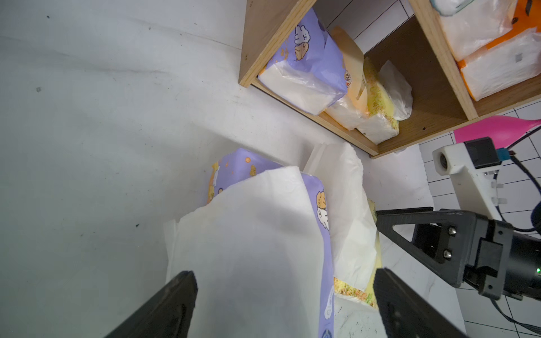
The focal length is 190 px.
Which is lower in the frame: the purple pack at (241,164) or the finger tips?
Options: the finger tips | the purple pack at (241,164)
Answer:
the finger tips
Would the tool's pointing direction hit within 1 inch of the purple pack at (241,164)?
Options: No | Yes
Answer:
No
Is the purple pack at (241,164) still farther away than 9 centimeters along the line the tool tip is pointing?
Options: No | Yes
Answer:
No
